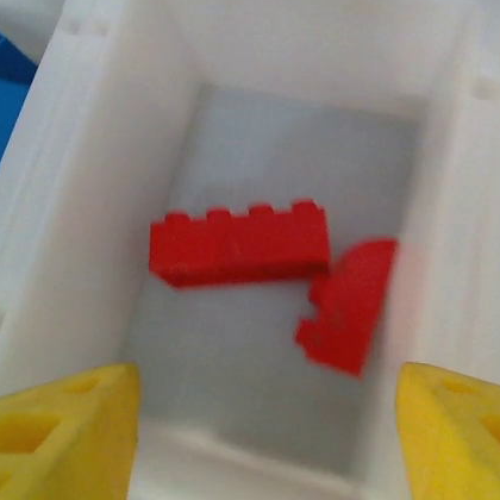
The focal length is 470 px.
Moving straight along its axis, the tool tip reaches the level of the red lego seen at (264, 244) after 7.1 cm.
